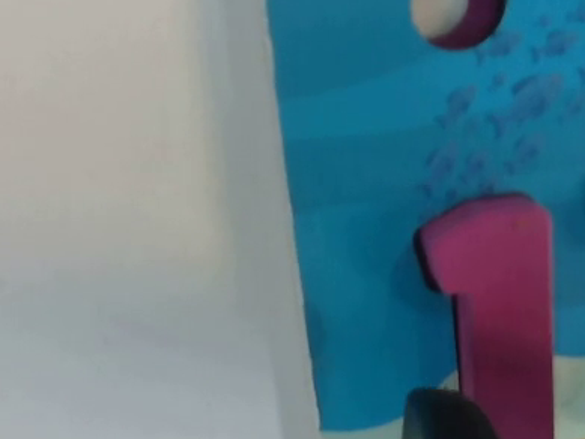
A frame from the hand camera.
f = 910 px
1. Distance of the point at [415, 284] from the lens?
0.129 m.
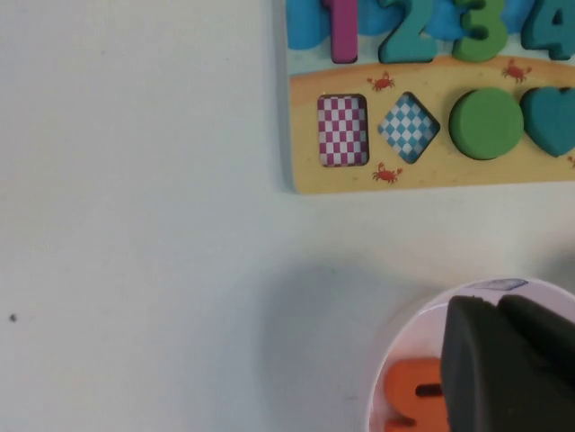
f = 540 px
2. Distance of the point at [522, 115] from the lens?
0.262 m.
